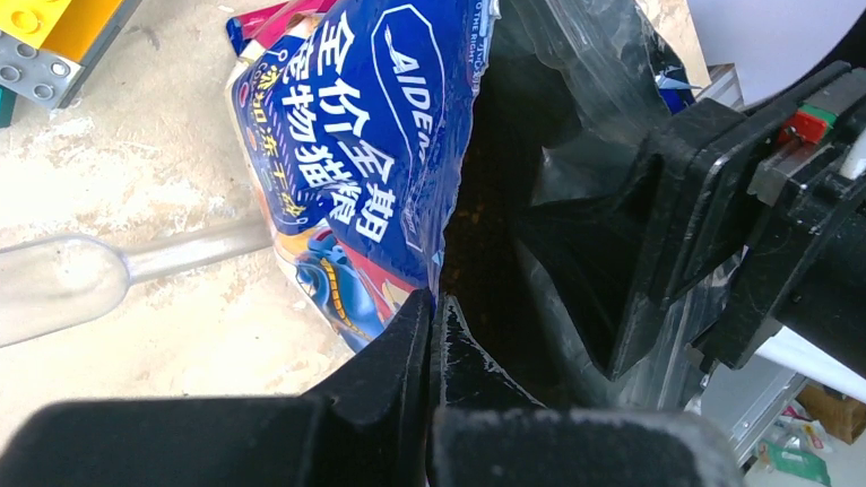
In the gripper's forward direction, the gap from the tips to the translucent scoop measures 10.9 cm.
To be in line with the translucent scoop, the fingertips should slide 27.4 cm to the left.
